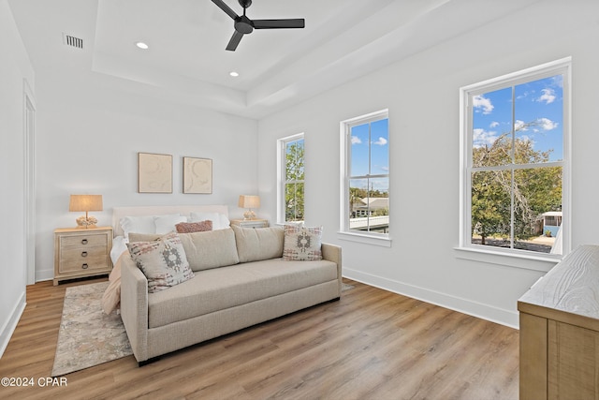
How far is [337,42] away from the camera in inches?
136

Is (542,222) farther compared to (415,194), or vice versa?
(415,194)

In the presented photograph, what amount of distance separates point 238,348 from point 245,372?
0.34 metres

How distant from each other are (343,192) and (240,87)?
259 cm

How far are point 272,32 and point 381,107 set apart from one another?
1572mm

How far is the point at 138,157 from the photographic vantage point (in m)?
4.78

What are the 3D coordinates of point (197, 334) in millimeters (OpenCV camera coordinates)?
(-782, 1028, 2264)

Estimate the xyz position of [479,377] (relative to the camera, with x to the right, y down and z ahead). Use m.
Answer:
(1.16, 1.15, 1.91)

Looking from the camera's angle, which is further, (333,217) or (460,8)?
(333,217)

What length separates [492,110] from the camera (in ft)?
9.53

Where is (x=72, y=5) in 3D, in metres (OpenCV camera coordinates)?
(-1.88, -1.62, 2.46)

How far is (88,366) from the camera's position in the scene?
6.56 ft

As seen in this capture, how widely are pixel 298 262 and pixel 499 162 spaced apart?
2.23 meters

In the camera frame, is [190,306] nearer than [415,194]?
Yes

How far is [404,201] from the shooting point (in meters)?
3.51

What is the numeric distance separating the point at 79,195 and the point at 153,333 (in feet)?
9.81

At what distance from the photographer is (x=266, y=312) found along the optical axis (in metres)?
2.67

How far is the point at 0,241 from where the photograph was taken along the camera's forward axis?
7.52 ft

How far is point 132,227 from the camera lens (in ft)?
14.0

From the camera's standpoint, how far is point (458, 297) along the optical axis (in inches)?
119

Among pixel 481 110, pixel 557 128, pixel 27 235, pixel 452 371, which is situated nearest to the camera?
pixel 452 371

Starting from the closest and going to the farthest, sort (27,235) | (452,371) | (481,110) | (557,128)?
1. (452,371)
2. (557,128)
3. (481,110)
4. (27,235)

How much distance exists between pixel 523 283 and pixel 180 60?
4.72 metres
